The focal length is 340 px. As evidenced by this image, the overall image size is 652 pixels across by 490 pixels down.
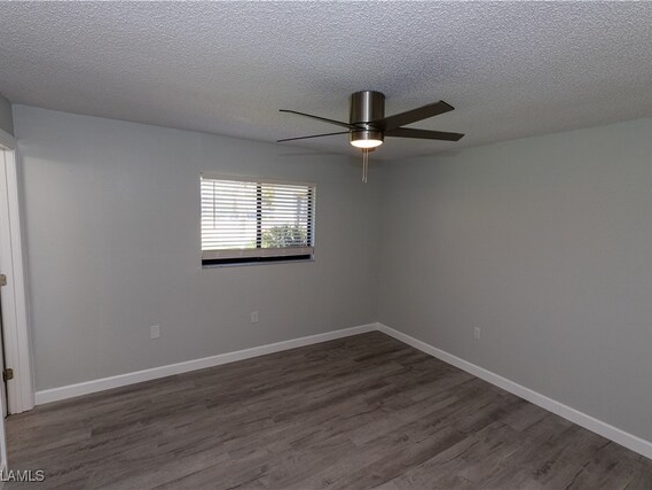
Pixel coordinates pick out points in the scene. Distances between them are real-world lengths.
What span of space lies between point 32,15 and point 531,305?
377 centimetres

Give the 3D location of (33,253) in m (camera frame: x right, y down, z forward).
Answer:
(-2.33, 0.06, 2.75)

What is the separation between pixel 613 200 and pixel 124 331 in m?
4.22

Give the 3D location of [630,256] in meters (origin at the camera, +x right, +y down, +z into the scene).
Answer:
(2.23, 0.08, 2.43)

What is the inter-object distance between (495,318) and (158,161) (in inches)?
141

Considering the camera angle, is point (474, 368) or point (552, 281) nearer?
point (552, 281)

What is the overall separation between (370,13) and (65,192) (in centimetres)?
283

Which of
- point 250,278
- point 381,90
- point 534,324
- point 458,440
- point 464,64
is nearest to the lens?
point 464,64

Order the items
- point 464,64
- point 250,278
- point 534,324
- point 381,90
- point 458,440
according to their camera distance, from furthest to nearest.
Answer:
point 250,278 > point 534,324 > point 458,440 > point 381,90 > point 464,64

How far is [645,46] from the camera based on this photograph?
140 centimetres

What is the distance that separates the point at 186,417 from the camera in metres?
2.73

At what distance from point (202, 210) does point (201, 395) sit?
5.69ft

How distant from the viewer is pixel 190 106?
8.09 feet

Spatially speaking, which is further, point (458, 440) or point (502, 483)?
point (458, 440)

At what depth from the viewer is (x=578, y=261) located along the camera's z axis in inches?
107

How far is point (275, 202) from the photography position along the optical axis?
3863mm

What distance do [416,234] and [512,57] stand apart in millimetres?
2737

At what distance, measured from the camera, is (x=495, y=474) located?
2180mm

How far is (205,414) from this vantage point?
9.07ft

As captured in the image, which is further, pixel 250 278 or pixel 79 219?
pixel 250 278

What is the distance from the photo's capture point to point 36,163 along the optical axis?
8.87ft

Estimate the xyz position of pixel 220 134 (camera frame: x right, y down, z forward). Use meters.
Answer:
(-1.05, -1.09, 3.39)

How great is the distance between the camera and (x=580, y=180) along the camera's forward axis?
8.80ft
